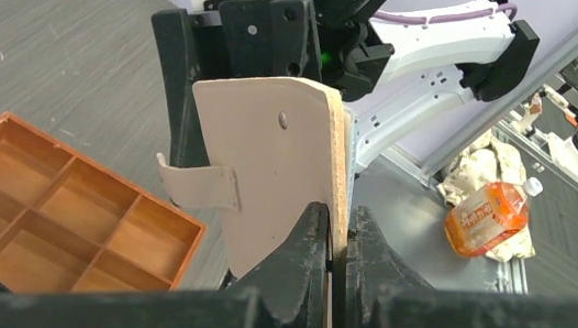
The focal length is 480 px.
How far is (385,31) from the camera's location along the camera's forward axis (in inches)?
17.90

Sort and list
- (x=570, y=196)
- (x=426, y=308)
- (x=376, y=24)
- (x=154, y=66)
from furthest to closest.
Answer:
(x=570, y=196)
(x=154, y=66)
(x=376, y=24)
(x=426, y=308)

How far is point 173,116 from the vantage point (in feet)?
0.977

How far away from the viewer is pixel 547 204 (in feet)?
10.668

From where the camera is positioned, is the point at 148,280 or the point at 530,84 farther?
the point at 530,84

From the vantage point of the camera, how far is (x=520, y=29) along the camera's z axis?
49.8cm

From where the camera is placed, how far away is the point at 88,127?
2.170ft

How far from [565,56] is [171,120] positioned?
736mm

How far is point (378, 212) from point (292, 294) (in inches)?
31.80

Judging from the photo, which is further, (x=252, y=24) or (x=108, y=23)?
(x=108, y=23)

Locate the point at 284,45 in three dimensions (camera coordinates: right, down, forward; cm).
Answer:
(-0.2, -7.1, 28.7)

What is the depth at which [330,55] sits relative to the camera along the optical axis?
41.3 cm

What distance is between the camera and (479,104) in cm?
89.9

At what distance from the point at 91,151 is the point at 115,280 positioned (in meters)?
0.180

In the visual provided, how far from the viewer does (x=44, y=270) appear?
1.727ft

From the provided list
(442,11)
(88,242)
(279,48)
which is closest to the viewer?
(279,48)

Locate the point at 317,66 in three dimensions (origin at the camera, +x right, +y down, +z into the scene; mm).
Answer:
(19, -62, 303)

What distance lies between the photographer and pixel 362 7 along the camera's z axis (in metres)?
0.369

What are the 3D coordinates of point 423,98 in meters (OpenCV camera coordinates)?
(0.176, -0.085, 0.600)

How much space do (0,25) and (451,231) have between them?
0.814 metres

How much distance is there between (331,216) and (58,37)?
717 millimetres

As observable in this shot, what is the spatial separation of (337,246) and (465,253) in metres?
0.881
